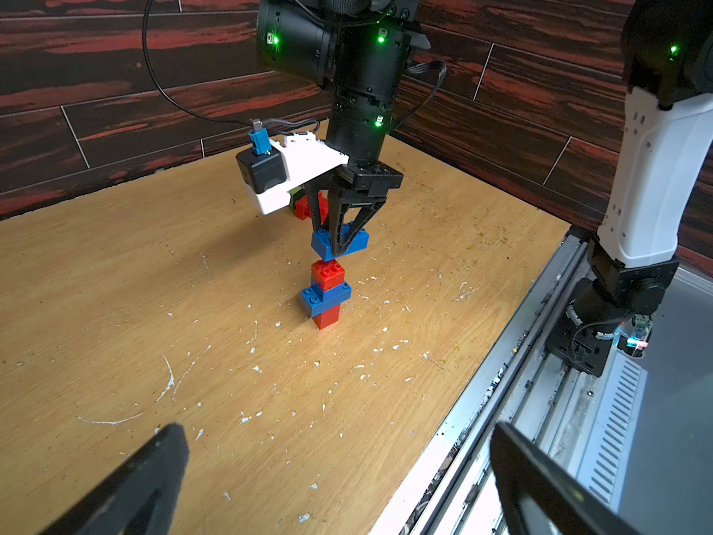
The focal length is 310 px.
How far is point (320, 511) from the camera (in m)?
0.300
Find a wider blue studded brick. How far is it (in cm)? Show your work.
Position in the image: (318, 300)
Edge pixels: (302, 304), (346, 282)
Apparent span = √((346 − 302)² + (304 − 282)²) = 49 px
True span ≈ 6.3 cm
Distance from the camera = focal length × true span ÷ apparent span = 310 × 6.3 ÷ 49 = 39.9 cm
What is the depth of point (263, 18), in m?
0.239
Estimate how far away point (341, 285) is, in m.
0.405
